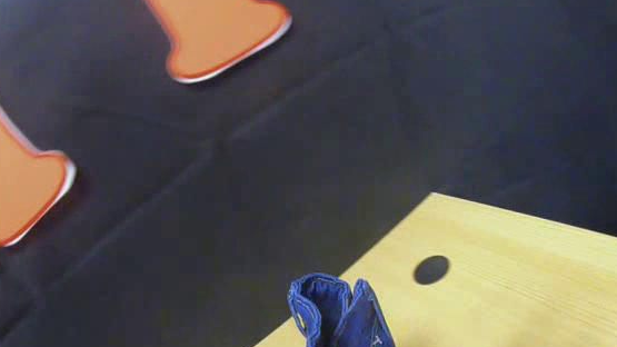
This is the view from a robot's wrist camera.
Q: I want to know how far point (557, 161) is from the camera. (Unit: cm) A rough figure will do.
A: Roughly 50 centimetres.
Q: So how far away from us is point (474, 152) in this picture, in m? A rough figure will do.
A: Somewhere near 0.56 metres.
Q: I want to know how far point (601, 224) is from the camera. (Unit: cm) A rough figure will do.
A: 48 centimetres or so.
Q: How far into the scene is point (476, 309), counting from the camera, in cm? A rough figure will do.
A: The camera is 31 centimetres from point (476, 309).
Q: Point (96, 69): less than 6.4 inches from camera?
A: no
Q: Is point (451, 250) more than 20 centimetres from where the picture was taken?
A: yes
